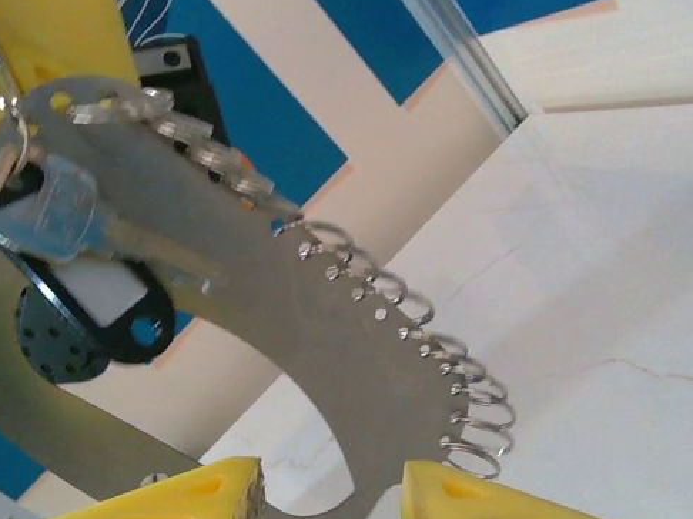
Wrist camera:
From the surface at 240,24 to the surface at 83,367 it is 58 centimeters.
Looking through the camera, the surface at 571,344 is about 47 centimeters away.
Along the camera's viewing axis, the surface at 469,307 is 60 centimeters out.
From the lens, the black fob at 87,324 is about 12 centimeters away.
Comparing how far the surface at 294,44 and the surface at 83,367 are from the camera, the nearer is the surface at 83,367.
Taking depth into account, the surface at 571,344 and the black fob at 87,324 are 43 centimeters apart.
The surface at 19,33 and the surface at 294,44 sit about 70 centimeters from each other.
